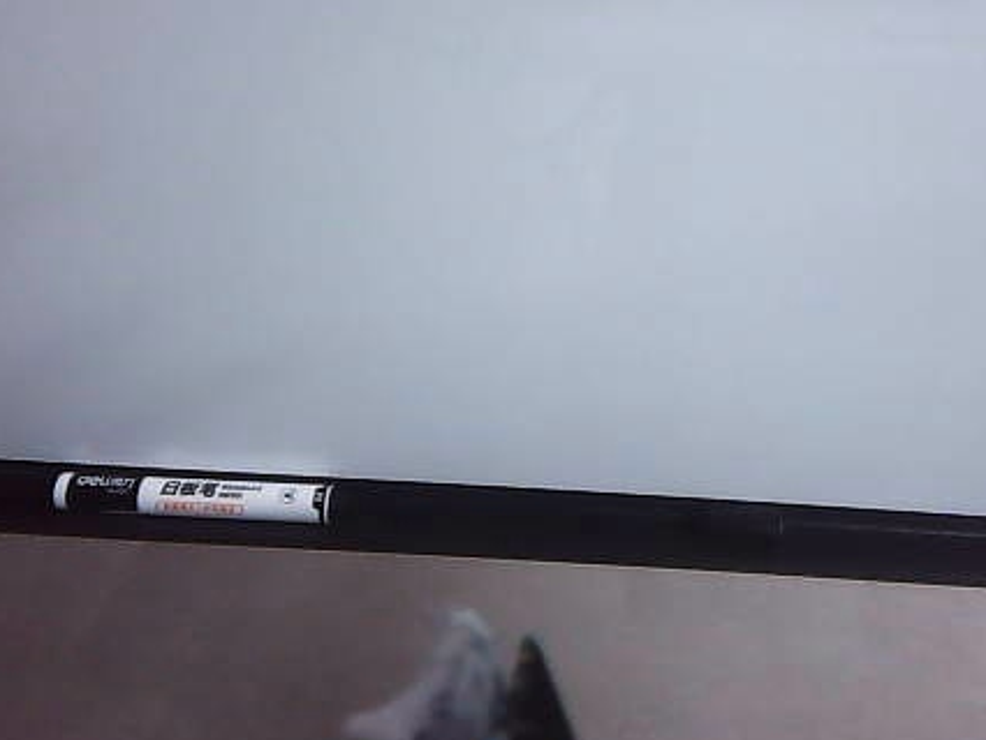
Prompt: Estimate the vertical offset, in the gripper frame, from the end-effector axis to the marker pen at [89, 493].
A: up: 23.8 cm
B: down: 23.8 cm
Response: B

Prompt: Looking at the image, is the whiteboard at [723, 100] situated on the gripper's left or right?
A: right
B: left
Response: A

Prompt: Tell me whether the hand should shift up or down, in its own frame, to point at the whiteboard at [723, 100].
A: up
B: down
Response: B

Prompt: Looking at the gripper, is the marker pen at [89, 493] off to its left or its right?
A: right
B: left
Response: B

